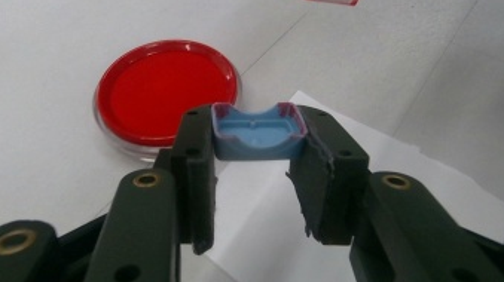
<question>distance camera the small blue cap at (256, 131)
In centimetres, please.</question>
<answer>8.4 cm</answer>
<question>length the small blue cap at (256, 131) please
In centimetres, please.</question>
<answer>2.3 cm</answer>
